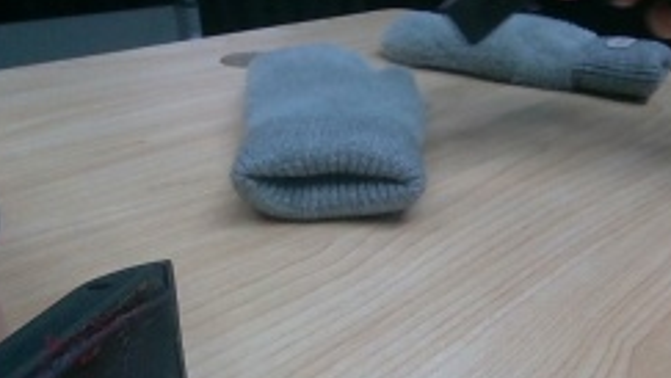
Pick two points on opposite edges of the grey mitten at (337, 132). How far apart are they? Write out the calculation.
True size ≈ 8.2 cm
Opposite edges: (247, 132), (423, 132)
Size in the image = 423 - 247 = 176 px
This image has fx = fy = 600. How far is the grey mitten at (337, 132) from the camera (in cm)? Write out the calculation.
Depth = focal length * true size / size in the image = 600 * 8.2 / 176 = 28.0 cm
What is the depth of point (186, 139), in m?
0.337
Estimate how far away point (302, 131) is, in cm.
26.1
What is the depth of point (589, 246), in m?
0.255
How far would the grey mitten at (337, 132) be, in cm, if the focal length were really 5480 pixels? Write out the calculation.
Depth = focal length * true size / size in the image = 5480 * 8.2 / 176 = 255.3 cm
